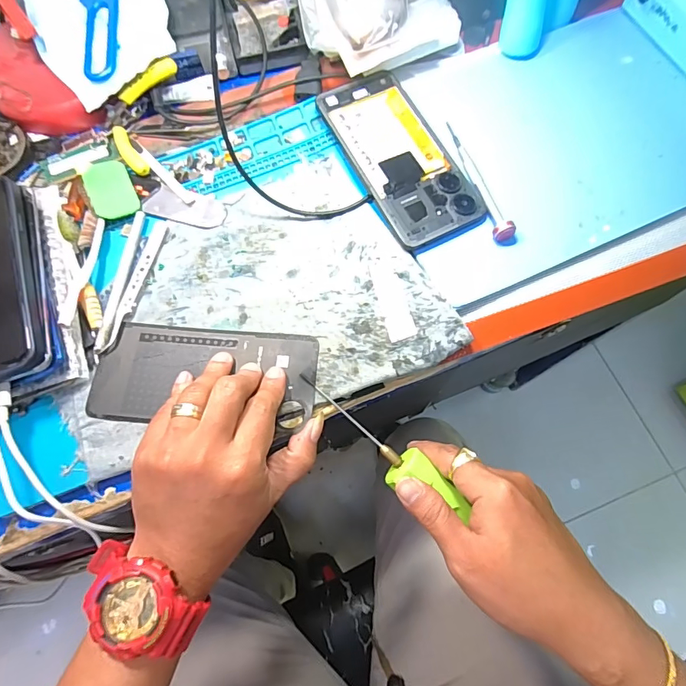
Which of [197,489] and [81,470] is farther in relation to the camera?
[81,470]

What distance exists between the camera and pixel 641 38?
407mm

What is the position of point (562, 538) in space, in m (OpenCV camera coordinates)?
(0.137, 0.122, 0.272)

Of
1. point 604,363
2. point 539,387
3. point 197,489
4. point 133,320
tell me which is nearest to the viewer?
point 197,489

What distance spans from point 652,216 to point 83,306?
17.78 inches

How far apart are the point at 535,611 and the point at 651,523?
3.792 ft

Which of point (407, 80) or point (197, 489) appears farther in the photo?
point (407, 80)

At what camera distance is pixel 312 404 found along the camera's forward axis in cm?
31.9

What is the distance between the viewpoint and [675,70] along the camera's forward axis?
393mm

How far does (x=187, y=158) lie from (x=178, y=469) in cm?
27.8

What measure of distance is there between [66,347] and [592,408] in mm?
1245

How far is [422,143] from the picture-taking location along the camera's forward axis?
36.7 cm

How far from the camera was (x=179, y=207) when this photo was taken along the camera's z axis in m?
0.370

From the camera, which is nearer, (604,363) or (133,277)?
(133,277)

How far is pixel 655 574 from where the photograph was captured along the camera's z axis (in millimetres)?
1132

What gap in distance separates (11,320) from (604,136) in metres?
0.487

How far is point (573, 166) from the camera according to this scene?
0.372 m

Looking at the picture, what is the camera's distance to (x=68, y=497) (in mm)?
310

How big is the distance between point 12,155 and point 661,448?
1.363 m

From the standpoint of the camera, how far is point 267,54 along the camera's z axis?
0.417 m

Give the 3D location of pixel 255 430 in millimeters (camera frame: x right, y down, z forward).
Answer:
(-55, 55, 271)

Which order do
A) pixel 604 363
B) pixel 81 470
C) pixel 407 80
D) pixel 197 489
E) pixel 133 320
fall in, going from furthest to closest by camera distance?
pixel 604 363 > pixel 407 80 > pixel 133 320 > pixel 81 470 > pixel 197 489

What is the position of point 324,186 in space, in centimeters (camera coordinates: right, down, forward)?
(-1.6, -13.4, 37.2)
